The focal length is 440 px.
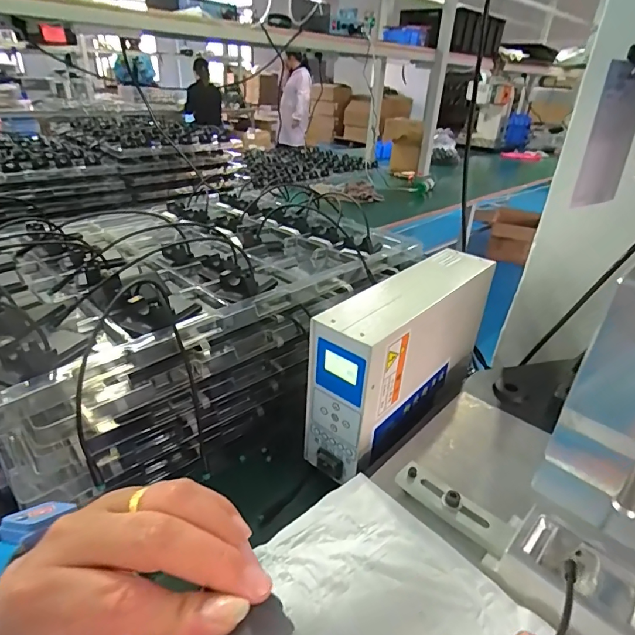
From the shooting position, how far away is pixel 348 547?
14.85 inches

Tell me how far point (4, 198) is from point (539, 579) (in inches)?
52.19

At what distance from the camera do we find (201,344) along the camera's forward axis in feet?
1.58

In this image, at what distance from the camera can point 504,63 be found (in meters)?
1.97

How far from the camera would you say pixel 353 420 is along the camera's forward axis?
1.578 feet

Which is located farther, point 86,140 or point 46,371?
point 86,140

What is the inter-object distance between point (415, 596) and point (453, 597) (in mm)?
31

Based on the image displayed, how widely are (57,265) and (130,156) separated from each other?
81.2 centimetres

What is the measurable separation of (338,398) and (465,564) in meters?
0.20

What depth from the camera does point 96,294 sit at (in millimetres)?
484

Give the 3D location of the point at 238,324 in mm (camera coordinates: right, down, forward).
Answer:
(-91, 8, 503)

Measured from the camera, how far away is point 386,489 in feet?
1.43

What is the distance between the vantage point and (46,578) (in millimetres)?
169

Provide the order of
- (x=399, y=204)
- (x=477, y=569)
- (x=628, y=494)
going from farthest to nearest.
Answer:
(x=399, y=204) → (x=477, y=569) → (x=628, y=494)

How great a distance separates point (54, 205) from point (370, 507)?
3.911 feet

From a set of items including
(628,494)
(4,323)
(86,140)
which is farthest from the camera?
(86,140)

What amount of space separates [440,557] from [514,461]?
14.9 centimetres

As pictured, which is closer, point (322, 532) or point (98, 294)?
point (322, 532)

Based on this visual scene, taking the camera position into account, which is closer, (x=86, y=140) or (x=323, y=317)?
(x=323, y=317)

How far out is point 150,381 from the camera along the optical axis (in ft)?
1.45

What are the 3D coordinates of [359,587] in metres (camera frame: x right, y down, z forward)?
(0.034, 0.217, 0.349)

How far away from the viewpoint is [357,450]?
492mm

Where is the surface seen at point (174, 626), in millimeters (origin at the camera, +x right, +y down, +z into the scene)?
(-53, 114, 161)
